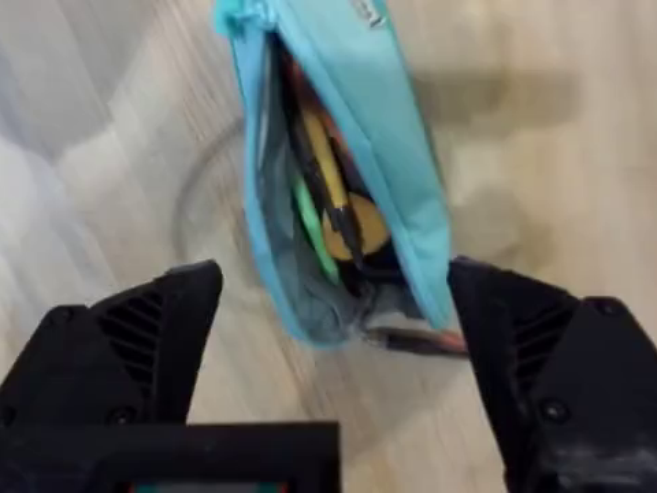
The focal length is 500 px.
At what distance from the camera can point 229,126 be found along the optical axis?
31.6 cm

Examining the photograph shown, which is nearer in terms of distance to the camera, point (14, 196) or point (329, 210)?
point (329, 210)

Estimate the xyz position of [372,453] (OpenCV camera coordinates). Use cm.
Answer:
(3.4, 16.1, 39.0)

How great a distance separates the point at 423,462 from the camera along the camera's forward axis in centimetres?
39.1

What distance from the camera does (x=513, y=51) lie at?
29.3cm

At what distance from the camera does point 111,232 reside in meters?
0.343

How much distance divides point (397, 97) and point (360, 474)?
294 millimetres

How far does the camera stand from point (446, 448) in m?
0.386

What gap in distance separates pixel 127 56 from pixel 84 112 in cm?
4.7

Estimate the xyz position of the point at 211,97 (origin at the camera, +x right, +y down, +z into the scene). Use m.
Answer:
(-0.073, -0.093, 0.311)

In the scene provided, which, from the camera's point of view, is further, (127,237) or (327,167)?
(127,237)

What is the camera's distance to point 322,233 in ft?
0.998

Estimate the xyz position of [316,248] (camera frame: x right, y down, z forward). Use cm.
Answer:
(-0.7, 0.1, 31.4)

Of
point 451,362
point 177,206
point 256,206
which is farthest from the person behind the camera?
point 451,362

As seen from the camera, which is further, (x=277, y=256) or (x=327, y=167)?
(x=327, y=167)

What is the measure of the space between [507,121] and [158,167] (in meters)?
0.224

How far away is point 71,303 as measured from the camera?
0.362 meters

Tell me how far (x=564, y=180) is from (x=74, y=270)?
1.101ft

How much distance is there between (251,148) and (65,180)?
6.83 inches

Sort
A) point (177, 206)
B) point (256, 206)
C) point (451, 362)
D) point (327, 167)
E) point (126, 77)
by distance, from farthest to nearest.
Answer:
point (451, 362)
point (177, 206)
point (126, 77)
point (327, 167)
point (256, 206)

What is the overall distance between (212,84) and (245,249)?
10.9cm

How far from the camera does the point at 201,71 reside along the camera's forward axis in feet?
1.002

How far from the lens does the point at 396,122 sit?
0.788ft
